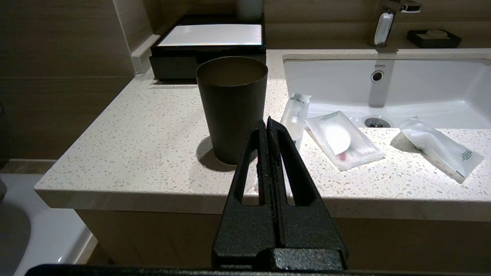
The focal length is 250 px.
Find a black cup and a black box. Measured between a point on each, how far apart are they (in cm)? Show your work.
Black cup: at (233, 107), depth ≈ 26.3 cm
Black box: at (209, 41), depth ≈ 49.5 cm
Difference in the image plane ≈ 17.3 cm
Depth difference = 49.5 - 26.3 = 23.2 cm
Straight-line distance = √(difference in the image plane² + depth difference²) = √(17.3² + 23.2²) = 28.9 cm
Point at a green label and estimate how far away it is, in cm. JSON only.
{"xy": [300, 99], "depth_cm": 43.1}
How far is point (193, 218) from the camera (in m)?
0.331
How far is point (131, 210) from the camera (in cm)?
30.4
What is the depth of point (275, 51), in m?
0.647
